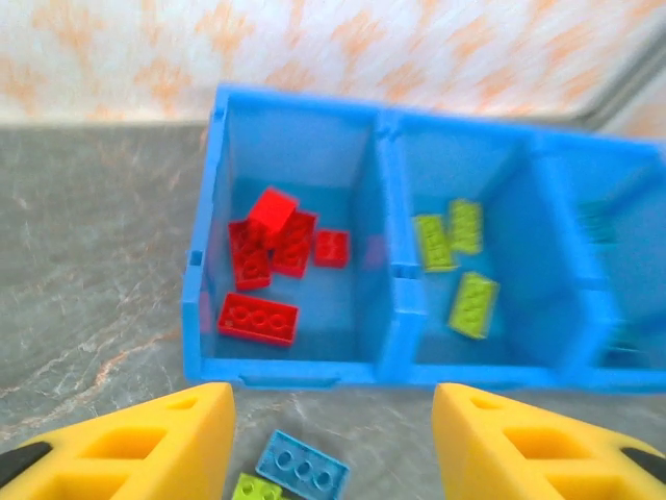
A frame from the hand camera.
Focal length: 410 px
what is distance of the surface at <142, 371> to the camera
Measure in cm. 33.4 centimetres
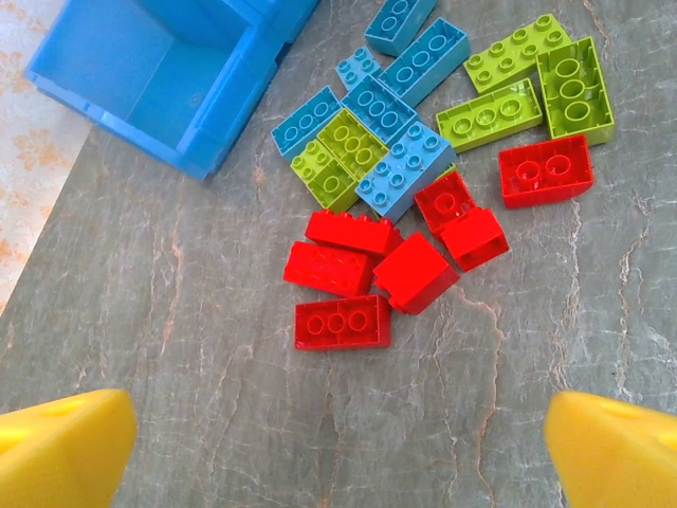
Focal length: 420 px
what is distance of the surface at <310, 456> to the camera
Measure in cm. 28.3 centimetres
